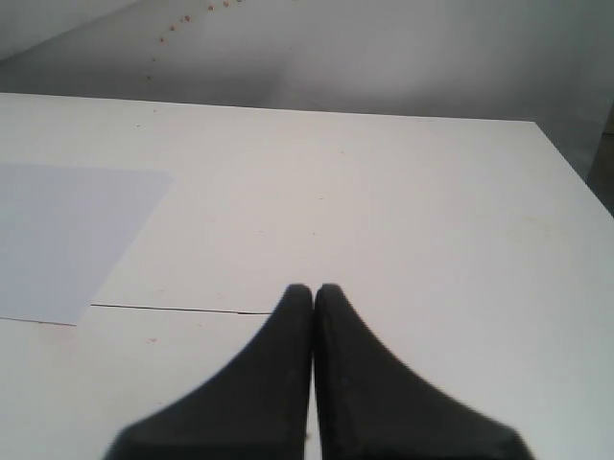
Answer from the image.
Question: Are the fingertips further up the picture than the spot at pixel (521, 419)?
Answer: Yes

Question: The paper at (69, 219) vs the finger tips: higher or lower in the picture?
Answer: Higher

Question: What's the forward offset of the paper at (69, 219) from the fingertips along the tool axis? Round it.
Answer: About 0.31 m

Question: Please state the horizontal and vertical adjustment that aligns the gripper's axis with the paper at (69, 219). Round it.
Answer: 0.21 m left and 0.09 m down

